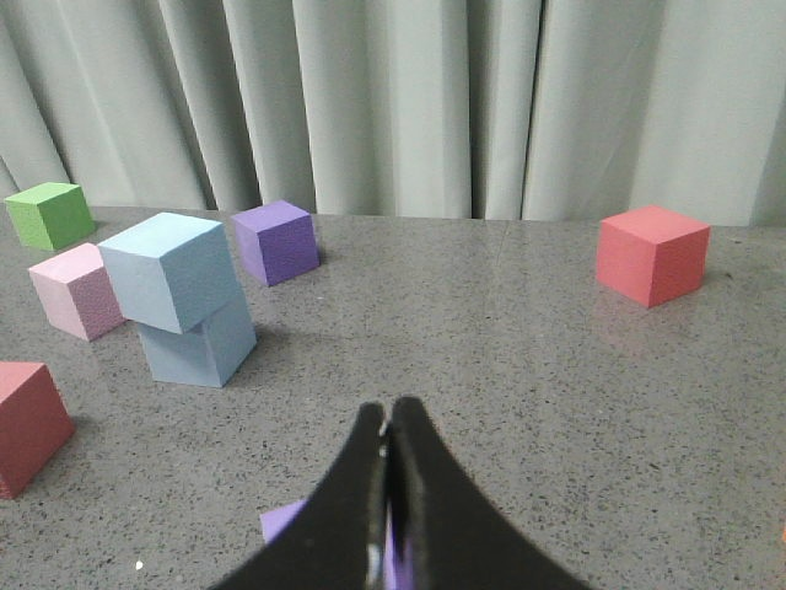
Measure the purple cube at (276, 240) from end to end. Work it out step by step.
Physical size ~ 7.8 cm
Edge pixels: (267, 205), (286, 279)
Apparent size = sqrt((286 - 267)**2 + (279 - 205)**2) = 76 px
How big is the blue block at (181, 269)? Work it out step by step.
Physical size ~ 8.2 cm
Edge pixels: (116, 293), (229, 252)
Apparent size = sqrt((229 - 116)**2 + (293 - 252)**2) = 120 px
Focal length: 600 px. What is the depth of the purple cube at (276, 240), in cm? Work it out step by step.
Distance from the camera = focal length * physical size / apparent size = 600 * 7.8 / 76 = 61.6 cm
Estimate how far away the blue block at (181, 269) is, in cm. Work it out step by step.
Distance from the camera = focal length * physical size / apparent size = 600 * 8.2 / 120 = 41.0 cm
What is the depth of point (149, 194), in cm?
82.1
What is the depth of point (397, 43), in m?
0.645
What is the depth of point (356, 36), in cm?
66.9
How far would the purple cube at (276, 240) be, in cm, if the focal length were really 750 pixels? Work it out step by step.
Distance from the camera = focal length * physical size / apparent size = 750 * 7.8 / 76 = 77.0 cm
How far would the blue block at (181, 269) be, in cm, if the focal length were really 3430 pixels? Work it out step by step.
Distance from the camera = focal length * physical size / apparent size = 3430 * 8.2 / 120 = 234.4 cm
